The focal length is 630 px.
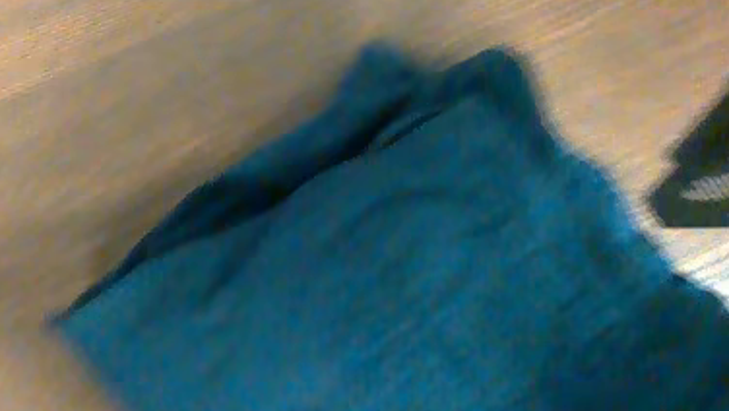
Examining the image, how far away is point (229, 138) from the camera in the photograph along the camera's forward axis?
32.0 cm

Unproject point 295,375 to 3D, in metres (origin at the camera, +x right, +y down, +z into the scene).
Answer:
(-0.029, 0.071, 0.258)

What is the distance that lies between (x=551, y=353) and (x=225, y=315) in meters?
0.158

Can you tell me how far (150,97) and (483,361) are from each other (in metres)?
0.209

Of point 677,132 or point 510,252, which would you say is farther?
point 677,132

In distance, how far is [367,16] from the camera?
36.0 cm

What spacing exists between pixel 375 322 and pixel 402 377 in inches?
1.05

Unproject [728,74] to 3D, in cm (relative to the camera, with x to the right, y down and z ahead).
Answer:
(21.8, -7.9, 41.1)

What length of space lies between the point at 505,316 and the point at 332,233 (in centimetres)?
9.3

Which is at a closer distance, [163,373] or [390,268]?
[163,373]

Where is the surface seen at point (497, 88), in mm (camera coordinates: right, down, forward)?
(63, -57, 319)

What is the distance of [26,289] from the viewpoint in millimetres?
275

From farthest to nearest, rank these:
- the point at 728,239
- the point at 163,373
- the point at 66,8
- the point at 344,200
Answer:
the point at 728,239 > the point at 66,8 > the point at 344,200 > the point at 163,373

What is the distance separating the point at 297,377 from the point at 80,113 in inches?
6.72

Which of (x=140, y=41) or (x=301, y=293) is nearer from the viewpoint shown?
(x=301, y=293)

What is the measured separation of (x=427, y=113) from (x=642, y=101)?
0.512 feet

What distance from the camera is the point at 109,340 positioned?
0.243 metres

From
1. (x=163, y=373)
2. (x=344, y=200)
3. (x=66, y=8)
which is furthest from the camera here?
(x=66, y=8)

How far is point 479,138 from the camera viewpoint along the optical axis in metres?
0.300

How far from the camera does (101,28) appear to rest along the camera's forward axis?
319mm

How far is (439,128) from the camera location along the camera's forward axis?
296mm

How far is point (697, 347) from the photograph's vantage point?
320mm

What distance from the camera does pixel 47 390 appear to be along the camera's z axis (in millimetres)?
266
